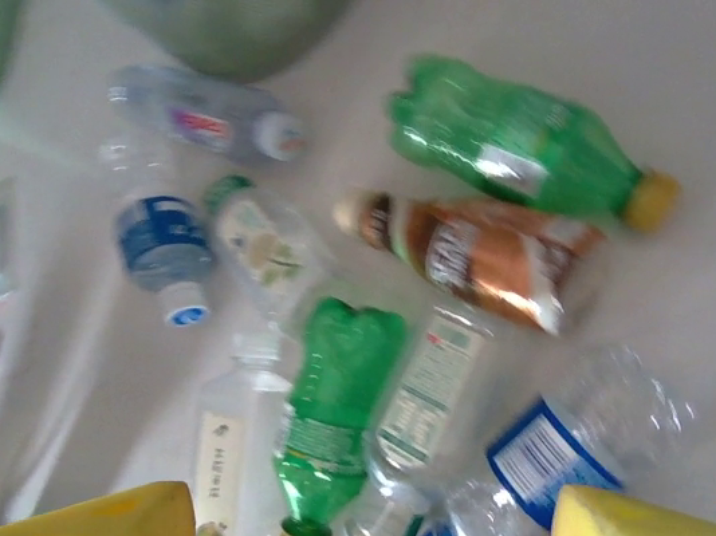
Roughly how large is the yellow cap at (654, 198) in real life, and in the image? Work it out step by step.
Physical size ~ 3.0 cm
Endpoints: (638, 231), (666, 175)
Size in pixels = sqrt((666 - 638)**2 + (231 - 175)**2) = 63 px
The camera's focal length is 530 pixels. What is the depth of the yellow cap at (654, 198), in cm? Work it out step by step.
Distance = focal length * physical size / size in pixels = 530 * 3.0 / 63 = 25.2 cm
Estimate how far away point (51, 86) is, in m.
0.558
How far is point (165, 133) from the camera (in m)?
0.406
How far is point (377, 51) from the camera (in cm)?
38.3
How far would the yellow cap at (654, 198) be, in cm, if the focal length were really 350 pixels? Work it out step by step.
Distance = focal length * physical size / size in pixels = 350 * 3.0 / 63 = 16.7 cm
